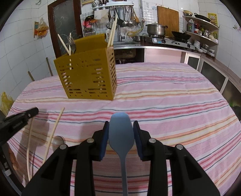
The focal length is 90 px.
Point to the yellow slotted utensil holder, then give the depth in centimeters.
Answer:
[87,75], 20.4 centimeters

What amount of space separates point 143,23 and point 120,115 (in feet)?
4.989

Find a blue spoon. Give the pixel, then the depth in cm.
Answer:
(121, 135), 9.7 cm

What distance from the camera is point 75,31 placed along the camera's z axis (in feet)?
3.549

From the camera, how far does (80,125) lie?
18.2 centimetres

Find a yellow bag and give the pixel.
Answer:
(5, 102)

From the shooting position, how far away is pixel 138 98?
0.232 metres

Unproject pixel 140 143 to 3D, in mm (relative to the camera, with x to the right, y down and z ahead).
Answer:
(18, 39, 75)

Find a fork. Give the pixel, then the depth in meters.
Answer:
[72,43], 0.216 meters

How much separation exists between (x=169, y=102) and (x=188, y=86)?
13.2 cm

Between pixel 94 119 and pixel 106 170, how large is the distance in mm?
110

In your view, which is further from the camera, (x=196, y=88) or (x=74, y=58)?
(x=196, y=88)

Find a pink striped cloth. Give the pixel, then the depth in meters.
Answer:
(165,98), 0.222 meters

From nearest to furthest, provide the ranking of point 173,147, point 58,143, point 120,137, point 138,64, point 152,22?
point 173,147
point 120,137
point 58,143
point 138,64
point 152,22

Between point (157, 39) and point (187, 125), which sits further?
point (157, 39)

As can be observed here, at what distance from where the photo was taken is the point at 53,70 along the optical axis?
1460mm

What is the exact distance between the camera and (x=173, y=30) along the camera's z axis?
107.1cm

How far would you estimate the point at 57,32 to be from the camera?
100.3cm

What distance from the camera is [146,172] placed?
10.6cm

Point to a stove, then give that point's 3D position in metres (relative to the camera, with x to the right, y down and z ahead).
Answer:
(168, 41), at (0.576, -0.687, 0.846)

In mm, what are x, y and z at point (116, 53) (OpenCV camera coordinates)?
(-53, -512, 946)

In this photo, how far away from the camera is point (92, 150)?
6.6 centimetres

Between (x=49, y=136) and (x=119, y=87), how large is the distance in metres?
0.235
